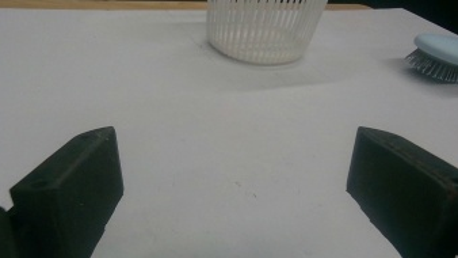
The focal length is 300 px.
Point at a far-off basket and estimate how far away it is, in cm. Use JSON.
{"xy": [259, 30], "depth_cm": 30.0}
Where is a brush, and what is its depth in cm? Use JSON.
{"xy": [449, 59], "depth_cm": 34.5}
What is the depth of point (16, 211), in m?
0.067
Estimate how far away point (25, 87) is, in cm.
23.5
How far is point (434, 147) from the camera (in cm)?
27.1
